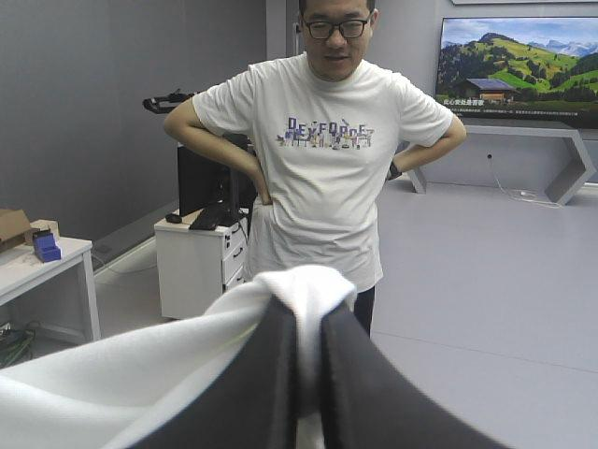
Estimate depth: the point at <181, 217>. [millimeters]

2282 millimeters

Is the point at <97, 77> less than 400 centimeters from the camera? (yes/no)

yes

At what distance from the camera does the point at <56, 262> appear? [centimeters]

200.1 centimeters

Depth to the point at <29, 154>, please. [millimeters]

2401 millimeters

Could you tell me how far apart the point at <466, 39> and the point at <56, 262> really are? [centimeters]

412.1 centimeters

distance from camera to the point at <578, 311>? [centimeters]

269.6 centimeters

